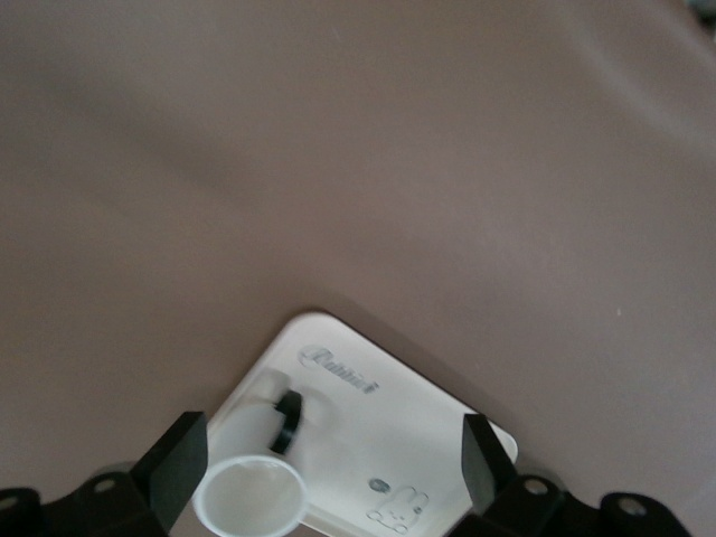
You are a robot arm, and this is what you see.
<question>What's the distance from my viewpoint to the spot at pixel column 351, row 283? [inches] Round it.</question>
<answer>16</answer>
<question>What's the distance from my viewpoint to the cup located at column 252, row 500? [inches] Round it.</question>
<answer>16</answer>
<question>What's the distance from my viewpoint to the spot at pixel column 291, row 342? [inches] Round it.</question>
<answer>17</answer>
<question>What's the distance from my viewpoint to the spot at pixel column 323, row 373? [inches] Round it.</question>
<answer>17</answer>
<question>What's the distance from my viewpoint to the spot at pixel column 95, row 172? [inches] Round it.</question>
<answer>14</answer>
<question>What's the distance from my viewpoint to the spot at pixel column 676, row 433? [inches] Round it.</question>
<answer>20</answer>
